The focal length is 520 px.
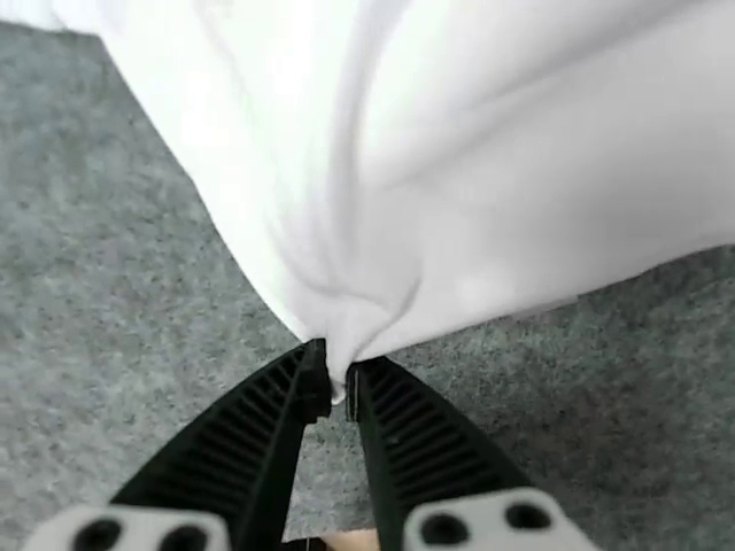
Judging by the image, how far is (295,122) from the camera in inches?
4.02

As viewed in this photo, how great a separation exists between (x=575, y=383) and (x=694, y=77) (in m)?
0.076

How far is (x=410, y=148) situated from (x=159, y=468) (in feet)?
0.245

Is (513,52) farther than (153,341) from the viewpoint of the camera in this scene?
No

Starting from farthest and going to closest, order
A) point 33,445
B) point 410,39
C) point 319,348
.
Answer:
point 33,445 > point 319,348 > point 410,39

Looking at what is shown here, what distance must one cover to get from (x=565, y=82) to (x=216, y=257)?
0.082m

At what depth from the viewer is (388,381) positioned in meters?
0.118

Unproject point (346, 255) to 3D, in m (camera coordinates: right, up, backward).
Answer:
(-0.002, 0.003, -0.113)

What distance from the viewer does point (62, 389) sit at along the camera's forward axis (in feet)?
0.445

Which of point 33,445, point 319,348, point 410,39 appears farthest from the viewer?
point 33,445

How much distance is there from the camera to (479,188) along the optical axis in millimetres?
109

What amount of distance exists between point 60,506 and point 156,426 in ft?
0.149

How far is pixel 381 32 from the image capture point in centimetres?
9.6

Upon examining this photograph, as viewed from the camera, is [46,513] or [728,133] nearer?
[728,133]

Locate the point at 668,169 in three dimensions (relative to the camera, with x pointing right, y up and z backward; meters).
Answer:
(0.065, 0.021, -0.108)

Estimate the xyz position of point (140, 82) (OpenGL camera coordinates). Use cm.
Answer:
(-4.1, 3.6, -10.2)

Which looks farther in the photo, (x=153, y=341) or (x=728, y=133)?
(x=153, y=341)

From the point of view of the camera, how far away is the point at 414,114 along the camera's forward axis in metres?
0.101

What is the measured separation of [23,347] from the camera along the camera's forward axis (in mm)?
130

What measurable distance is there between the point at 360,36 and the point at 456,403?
0.093 metres

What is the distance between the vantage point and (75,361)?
0.432 feet

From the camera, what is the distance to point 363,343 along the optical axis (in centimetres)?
12.0
